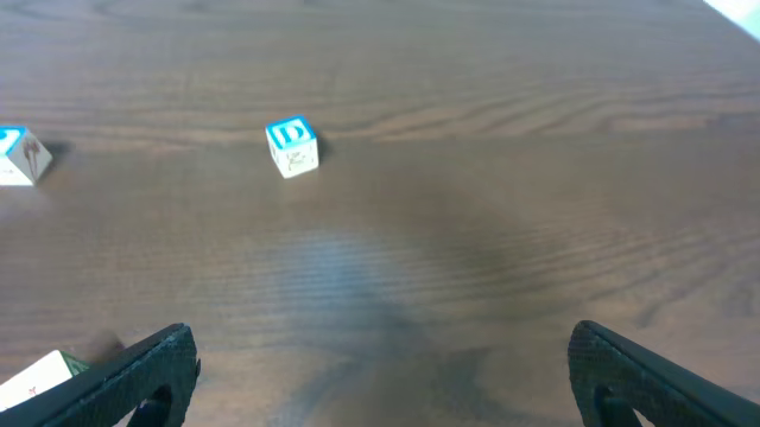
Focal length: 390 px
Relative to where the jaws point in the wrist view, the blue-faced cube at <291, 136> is 0.4 centimeters up.
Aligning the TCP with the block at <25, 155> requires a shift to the left.
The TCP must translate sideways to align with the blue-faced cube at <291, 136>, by 6.4 centimeters left.
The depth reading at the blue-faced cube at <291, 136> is 28.3 centimeters.
